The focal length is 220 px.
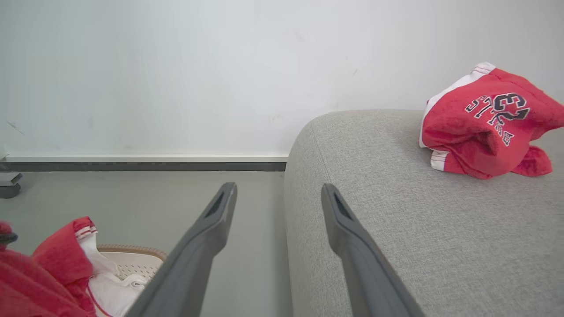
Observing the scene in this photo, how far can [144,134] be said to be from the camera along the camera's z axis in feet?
2.232

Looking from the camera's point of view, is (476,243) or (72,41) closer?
(476,243)

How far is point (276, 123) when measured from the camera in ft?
2.214

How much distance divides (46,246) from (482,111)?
625 mm

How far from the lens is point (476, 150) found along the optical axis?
206mm

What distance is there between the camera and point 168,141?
0.698m

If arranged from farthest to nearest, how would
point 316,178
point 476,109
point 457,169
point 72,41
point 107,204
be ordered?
point 107,204 > point 72,41 > point 316,178 > point 457,169 > point 476,109

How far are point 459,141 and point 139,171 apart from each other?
888 mm

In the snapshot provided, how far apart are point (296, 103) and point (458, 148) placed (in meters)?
0.472

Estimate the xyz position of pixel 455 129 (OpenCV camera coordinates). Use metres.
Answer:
(0.177, -0.047, 0.211)

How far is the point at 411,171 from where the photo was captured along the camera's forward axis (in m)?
0.250

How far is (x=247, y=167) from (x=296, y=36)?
42.7 centimetres

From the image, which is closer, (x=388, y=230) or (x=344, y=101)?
(x=388, y=230)

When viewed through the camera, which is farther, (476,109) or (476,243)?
(476,109)

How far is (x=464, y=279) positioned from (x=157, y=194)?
2.486 ft

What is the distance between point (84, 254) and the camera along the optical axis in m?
0.363

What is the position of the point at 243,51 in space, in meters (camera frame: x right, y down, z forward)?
(-0.095, -0.316, 0.544)

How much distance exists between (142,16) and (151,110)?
23.9 centimetres

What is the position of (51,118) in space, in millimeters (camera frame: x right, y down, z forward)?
(-705, -176, 626)

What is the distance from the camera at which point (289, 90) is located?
2.006 feet

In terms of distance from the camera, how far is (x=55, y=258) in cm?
33.7

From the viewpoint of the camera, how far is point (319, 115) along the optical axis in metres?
0.660

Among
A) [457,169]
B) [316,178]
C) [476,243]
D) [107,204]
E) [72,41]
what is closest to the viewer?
[476,243]
